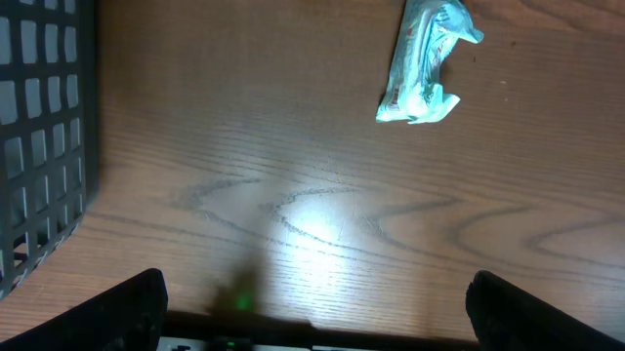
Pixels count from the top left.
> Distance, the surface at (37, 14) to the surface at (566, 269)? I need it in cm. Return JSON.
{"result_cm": 56.6}
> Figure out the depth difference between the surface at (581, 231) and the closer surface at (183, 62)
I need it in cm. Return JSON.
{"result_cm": 6.5}
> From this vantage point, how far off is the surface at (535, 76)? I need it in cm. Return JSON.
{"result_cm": 30.6}
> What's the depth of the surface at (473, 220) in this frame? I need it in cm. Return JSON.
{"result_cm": 35.8}
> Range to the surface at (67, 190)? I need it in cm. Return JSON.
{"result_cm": 27.2}
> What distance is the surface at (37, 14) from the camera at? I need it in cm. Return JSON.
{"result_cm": 20.8}
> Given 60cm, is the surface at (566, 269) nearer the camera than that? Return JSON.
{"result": true}
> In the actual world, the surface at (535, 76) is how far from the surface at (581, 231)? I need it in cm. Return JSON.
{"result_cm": 19.7}
